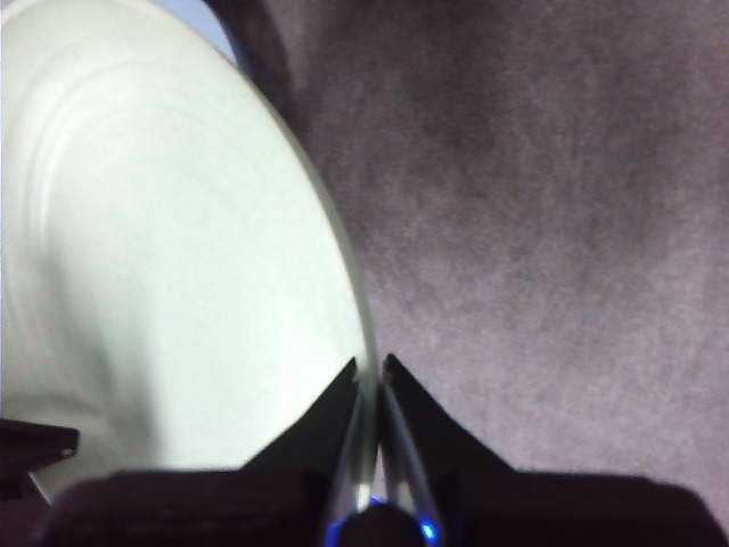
The spot at pixel 676,27 sits 7.0 in from the camera.
Ranking the spot at pixel 433,369 and the spot at pixel 573,153 by depth, the farther comes out as the spot at pixel 433,369.
The spot at pixel 316,516 is at a depth of 2.6 in.
The camera depth at the spot at pixel 524,407 is 9.0 in.
The picture puts the spot at pixel 215,219 at a depth of 6.3 in.
The estimated depth of the spot at pixel 268,195 from the camera is 5.8 in.
